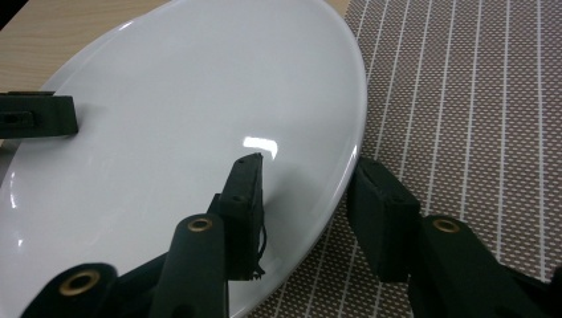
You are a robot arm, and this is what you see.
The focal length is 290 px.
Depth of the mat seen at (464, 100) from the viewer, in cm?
13.9 centimetres or so.
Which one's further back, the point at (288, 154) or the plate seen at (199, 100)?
Looks like the plate seen at (199, 100).
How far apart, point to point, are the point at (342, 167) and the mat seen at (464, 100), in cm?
I get 9.2 centimetres.
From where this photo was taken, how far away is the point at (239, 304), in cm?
The point at (239, 304) sits about 8.0 centimetres away.
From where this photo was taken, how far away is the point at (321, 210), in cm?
It's about 8.8 centimetres away.
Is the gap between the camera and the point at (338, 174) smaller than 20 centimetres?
Yes.
